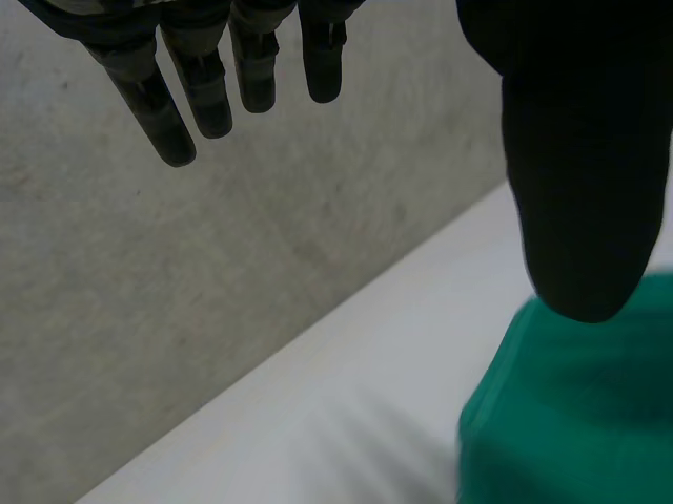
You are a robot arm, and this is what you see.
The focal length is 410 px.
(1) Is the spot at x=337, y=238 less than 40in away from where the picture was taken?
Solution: Yes
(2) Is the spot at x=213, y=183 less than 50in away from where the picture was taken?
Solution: Yes
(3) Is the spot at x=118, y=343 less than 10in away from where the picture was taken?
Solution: No
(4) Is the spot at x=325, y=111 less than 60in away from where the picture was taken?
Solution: Yes
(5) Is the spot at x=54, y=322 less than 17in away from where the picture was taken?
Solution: No
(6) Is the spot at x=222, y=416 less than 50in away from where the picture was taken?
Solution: Yes
